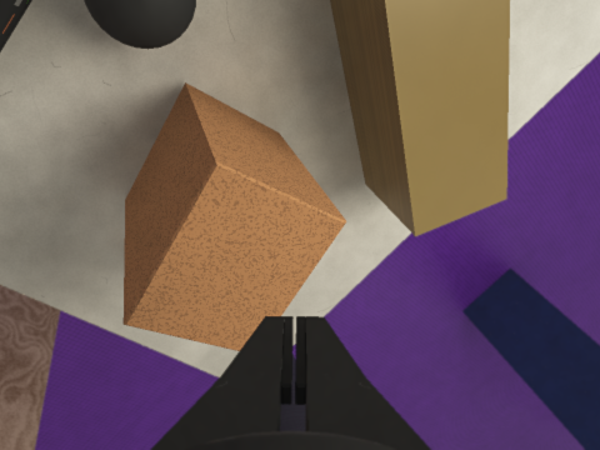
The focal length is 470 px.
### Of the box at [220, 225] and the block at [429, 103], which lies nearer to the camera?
the box

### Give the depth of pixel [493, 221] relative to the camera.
161 cm

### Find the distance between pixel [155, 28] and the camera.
18 cm

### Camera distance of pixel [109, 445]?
160 cm

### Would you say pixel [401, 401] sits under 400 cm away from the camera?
yes

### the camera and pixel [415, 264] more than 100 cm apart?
yes

